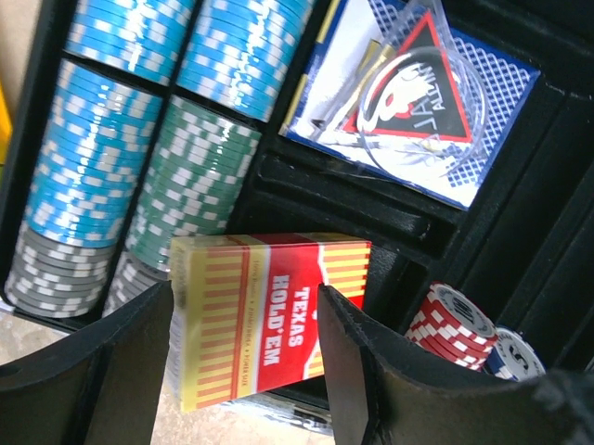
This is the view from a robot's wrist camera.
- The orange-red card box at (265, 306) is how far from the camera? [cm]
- Approximately 16.1 cm.
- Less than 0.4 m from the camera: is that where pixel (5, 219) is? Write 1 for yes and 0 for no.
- 1
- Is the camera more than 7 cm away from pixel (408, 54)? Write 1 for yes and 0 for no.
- 1
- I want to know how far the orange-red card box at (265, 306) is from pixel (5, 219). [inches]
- Approximately 4.6 in.
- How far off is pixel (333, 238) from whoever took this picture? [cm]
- Approximately 18.4 cm.
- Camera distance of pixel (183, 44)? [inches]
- Approximately 6.2 in.
